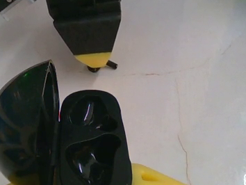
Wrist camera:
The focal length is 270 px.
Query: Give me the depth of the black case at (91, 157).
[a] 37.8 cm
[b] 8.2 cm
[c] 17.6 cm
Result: b
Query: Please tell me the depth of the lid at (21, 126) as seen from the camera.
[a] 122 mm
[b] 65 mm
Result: b
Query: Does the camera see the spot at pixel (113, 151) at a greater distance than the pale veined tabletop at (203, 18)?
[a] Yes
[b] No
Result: b
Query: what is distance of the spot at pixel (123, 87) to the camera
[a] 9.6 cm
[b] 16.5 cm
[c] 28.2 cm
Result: c
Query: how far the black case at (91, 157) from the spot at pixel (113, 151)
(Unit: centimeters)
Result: 0.7 cm
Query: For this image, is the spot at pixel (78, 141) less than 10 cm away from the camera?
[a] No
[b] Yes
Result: b
